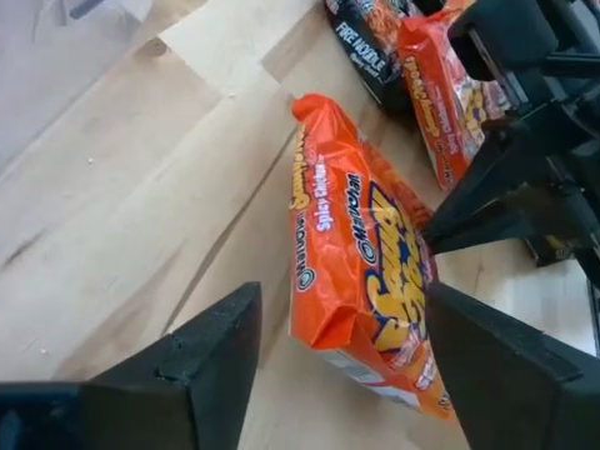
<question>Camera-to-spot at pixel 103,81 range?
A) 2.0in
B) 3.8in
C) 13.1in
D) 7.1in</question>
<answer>D</answer>
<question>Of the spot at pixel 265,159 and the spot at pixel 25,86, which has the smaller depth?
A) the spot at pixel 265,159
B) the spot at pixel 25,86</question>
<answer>B</answer>
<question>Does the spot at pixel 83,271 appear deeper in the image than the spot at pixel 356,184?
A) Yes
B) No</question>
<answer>B</answer>
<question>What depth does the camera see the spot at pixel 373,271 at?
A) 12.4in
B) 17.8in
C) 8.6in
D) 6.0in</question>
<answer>D</answer>
